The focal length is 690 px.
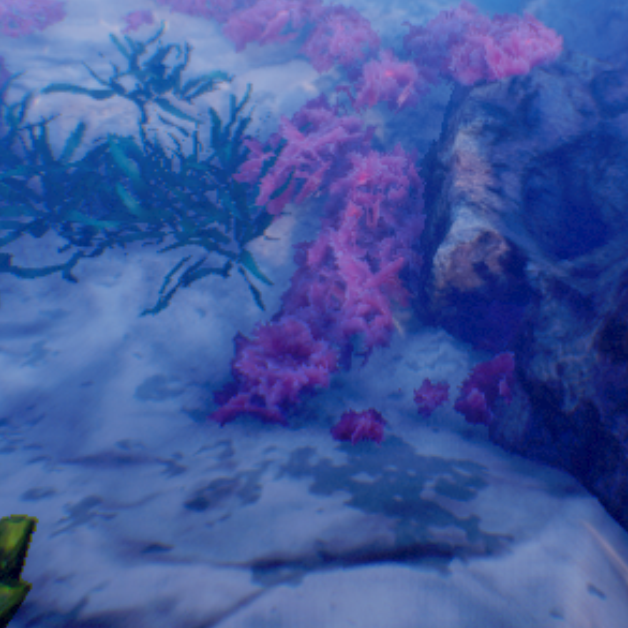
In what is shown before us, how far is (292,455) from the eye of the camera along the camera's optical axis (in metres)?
5.02

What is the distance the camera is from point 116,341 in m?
6.90

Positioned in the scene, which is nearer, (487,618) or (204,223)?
(487,618)

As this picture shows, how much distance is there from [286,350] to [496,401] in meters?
1.81

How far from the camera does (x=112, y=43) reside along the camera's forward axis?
9.80 m

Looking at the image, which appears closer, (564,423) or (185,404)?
(564,423)

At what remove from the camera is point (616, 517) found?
429cm

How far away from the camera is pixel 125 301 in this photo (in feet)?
23.6

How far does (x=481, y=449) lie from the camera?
17.4 ft

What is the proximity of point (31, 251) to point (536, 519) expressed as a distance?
18.0 ft

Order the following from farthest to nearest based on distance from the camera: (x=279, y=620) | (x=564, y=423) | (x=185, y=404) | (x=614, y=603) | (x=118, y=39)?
1. (x=118, y=39)
2. (x=185, y=404)
3. (x=564, y=423)
4. (x=614, y=603)
5. (x=279, y=620)

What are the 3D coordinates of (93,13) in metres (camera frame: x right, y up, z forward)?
(-3.27, 4.50, 10.21)

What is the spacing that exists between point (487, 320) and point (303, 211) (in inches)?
99.4

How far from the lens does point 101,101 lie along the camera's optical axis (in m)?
8.90

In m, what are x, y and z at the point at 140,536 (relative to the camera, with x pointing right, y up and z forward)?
(-0.83, -1.08, 3.99)

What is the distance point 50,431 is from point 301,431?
1898 mm

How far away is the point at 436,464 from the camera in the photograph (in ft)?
16.2

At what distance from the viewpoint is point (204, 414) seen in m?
6.09

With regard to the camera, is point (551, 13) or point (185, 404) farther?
point (551, 13)

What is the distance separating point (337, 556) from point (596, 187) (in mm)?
4780

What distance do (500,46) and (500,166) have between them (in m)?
1.64

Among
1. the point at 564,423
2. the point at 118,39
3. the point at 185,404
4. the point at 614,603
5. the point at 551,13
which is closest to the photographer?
the point at 614,603

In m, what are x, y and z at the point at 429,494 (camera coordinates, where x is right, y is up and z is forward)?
(0.73, -1.05, 4.40)
